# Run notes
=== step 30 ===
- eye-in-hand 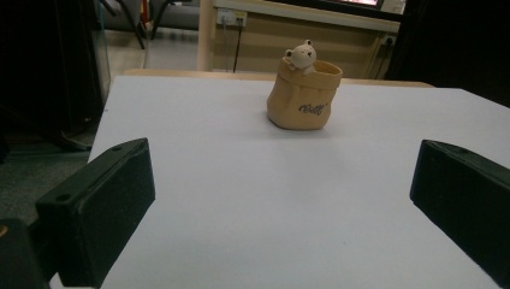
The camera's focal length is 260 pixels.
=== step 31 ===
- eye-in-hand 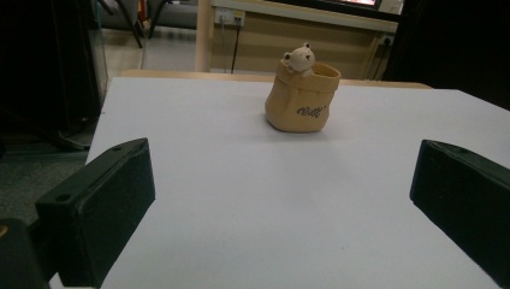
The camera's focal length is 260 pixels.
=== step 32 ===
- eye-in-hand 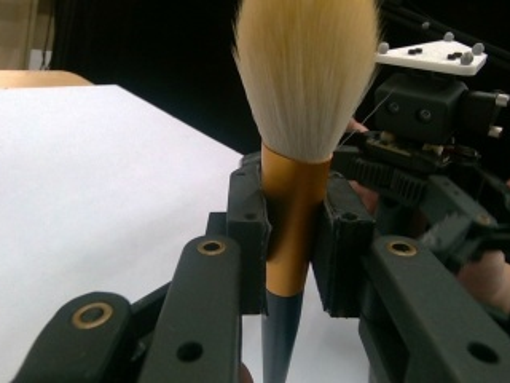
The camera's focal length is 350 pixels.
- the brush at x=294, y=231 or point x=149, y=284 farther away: point x=149, y=284
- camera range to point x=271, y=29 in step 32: 0.073 meters
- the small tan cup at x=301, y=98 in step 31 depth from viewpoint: 0.310 meters
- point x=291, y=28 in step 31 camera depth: 1.673 meters
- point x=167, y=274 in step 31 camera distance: 0.161 meters
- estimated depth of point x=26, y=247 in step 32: 0.240 meters
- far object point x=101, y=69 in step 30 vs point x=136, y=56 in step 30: point x=136, y=56 in step 30
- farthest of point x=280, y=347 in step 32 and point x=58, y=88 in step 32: point x=58, y=88 in step 32
